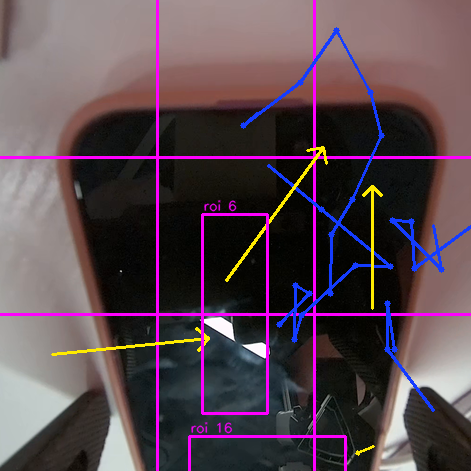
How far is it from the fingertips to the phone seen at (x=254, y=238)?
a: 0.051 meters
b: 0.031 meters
a
